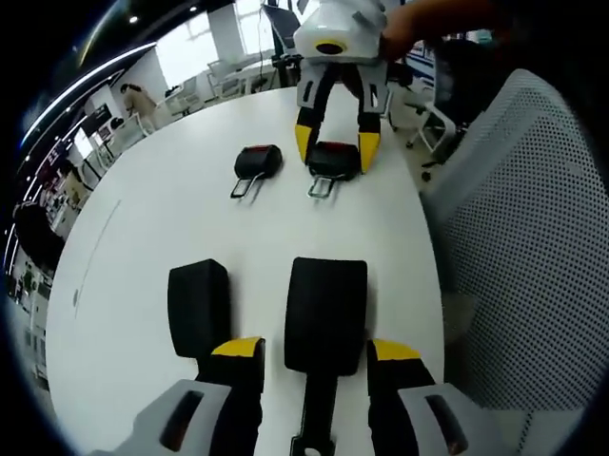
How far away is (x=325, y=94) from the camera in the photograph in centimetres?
18.9

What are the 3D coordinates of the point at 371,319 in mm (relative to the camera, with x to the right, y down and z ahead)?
(43, 58, 134)

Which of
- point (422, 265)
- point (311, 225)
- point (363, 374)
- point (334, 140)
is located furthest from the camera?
point (334, 140)

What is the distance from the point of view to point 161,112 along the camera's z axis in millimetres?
2135

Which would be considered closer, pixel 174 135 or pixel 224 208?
pixel 224 208

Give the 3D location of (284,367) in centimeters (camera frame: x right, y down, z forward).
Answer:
(-2.0, 9.0, 12.2)

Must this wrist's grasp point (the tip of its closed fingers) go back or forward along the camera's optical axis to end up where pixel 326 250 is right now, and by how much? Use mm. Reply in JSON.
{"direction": "forward", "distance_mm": 52}

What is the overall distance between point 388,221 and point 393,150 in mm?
121

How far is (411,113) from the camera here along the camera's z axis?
61.39 inches

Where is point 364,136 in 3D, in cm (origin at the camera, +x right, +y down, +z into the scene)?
(5.6, -11.1, 18.9)

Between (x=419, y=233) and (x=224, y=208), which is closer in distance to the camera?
(x=419, y=233)

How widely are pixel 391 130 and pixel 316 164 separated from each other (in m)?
0.156

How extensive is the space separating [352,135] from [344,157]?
0.086 metres

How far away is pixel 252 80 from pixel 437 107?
1.958 meters

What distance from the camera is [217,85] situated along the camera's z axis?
2.566 meters

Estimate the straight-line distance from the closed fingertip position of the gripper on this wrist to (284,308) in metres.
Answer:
0.039

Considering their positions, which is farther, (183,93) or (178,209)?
(183,93)

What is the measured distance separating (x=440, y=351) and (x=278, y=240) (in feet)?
0.541

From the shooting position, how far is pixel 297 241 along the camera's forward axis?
174mm

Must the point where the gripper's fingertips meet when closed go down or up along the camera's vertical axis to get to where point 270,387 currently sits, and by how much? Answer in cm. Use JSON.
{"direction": "down", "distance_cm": 4.7}

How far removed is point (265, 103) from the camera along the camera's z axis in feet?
1.257

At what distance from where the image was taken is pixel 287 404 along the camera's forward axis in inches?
4.20

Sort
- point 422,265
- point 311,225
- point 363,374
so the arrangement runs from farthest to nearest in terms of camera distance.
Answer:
point 311,225, point 422,265, point 363,374

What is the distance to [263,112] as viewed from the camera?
34.6 cm

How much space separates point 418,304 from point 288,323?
0.098 meters

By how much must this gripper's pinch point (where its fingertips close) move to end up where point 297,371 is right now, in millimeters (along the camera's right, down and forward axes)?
(-14, 34, 4)

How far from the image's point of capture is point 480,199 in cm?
12.6
